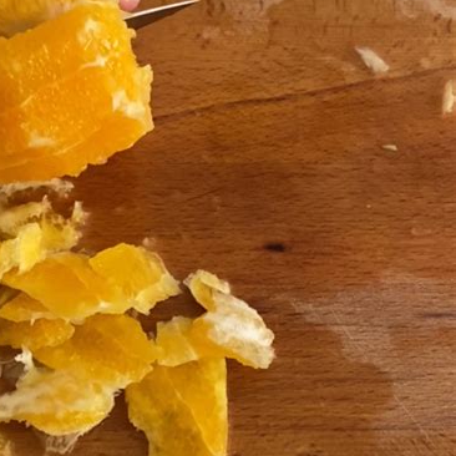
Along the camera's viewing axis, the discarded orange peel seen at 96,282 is 464 mm out.
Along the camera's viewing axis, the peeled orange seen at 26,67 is 456 mm out.
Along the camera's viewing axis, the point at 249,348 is 458 mm out.
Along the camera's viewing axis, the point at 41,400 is 450 mm out.
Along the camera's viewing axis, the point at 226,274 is 477 mm out.
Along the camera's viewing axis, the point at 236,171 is 495 mm out.
